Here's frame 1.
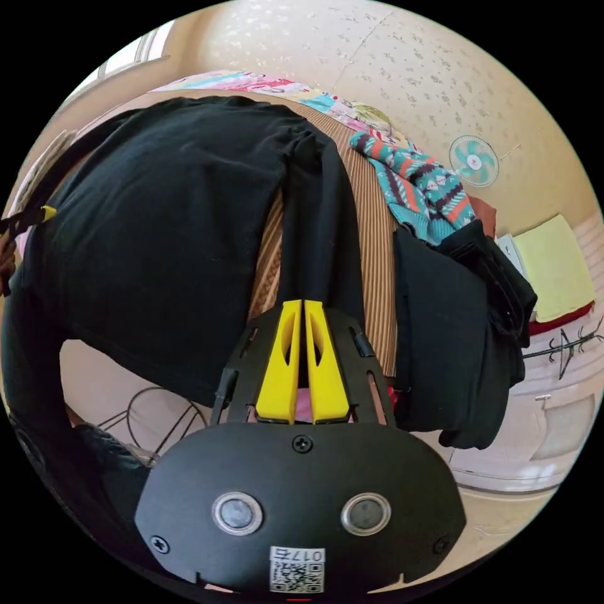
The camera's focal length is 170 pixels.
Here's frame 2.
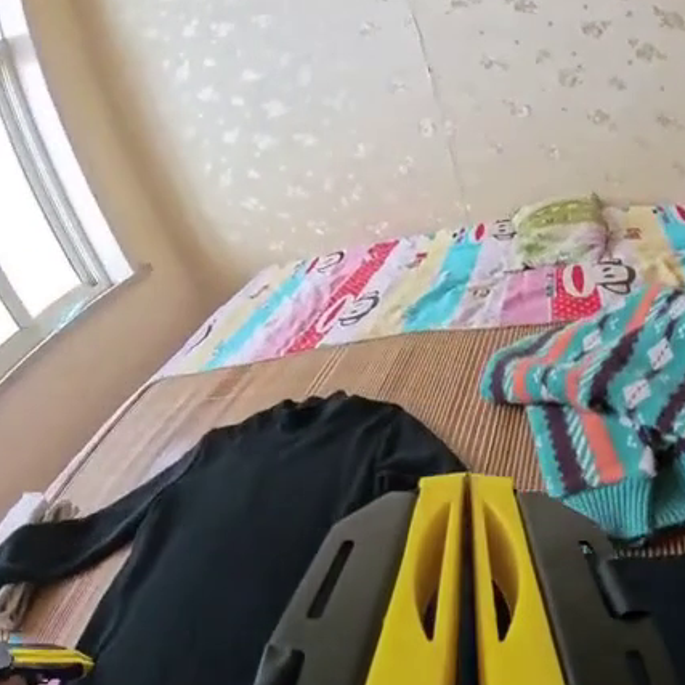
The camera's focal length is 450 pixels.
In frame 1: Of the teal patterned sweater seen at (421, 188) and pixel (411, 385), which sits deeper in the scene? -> The teal patterned sweater seen at (421, 188)
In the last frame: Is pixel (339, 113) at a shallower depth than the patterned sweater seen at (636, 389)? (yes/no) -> No
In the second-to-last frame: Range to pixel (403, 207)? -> 36.9 cm
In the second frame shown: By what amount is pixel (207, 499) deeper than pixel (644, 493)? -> 40.8 cm
